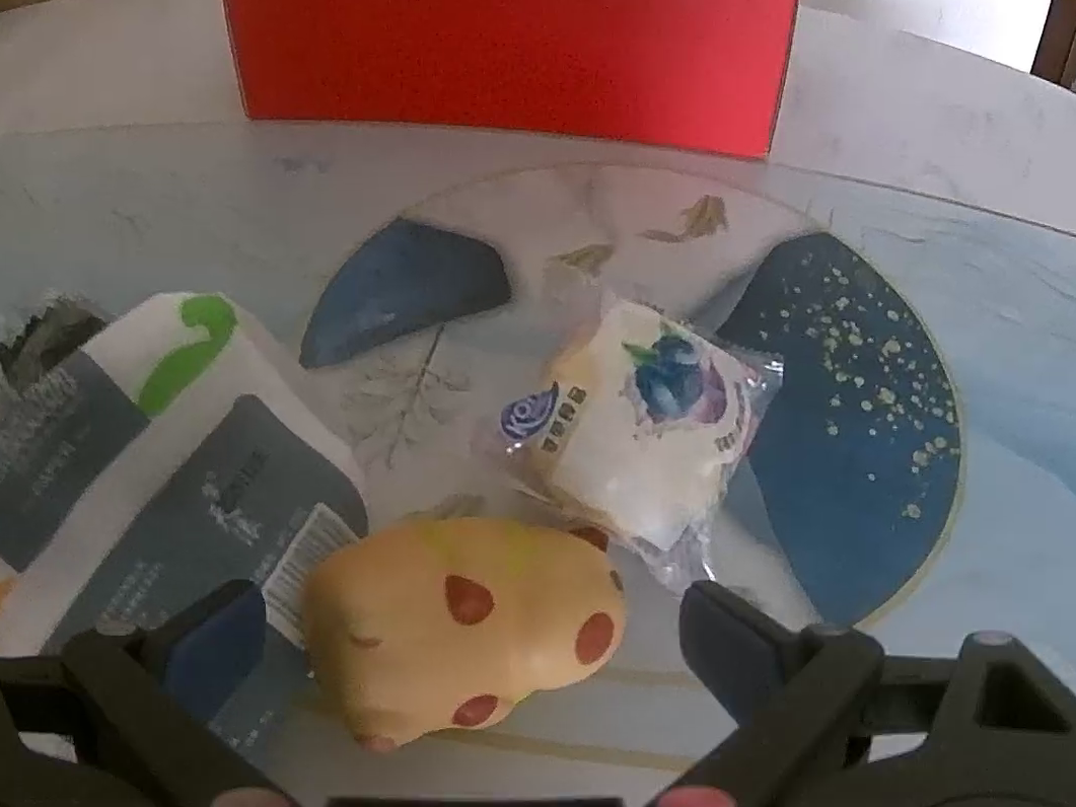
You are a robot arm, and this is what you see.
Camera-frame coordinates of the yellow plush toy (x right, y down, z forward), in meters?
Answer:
(-0.009, 0.042, 0.148)
